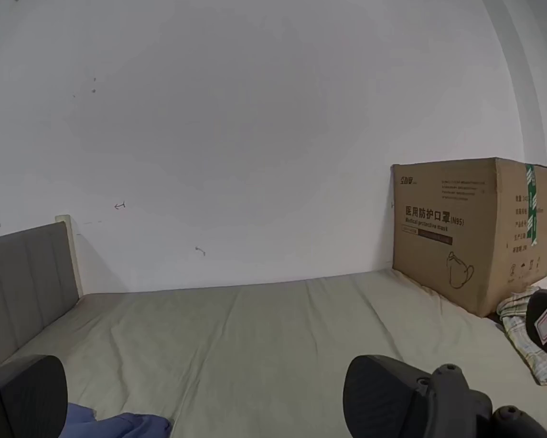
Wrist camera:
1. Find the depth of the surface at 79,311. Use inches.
31.8
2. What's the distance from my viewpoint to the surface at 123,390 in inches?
17.3
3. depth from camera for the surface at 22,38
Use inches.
30.8
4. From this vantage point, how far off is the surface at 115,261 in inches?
40.4
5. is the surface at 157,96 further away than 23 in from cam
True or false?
true
